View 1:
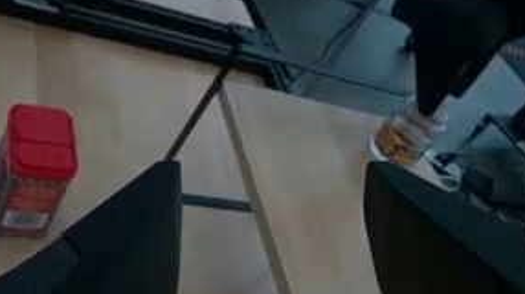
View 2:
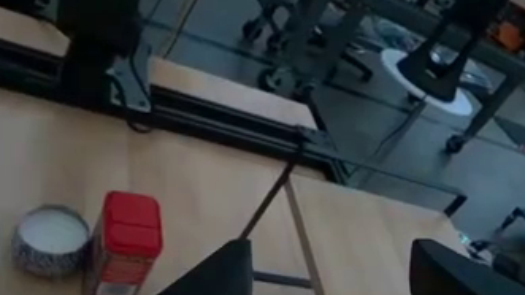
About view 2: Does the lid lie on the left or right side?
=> Left.
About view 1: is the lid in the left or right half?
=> Left.
